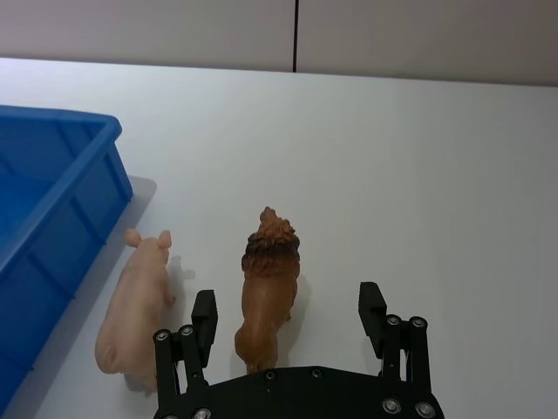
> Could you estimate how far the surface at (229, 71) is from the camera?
About 46.6 cm
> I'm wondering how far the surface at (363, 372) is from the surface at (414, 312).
About 5.7 cm
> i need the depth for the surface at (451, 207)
About 30.0 cm
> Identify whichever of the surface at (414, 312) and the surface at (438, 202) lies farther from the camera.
The surface at (438, 202)
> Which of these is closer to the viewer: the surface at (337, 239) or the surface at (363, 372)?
The surface at (363, 372)
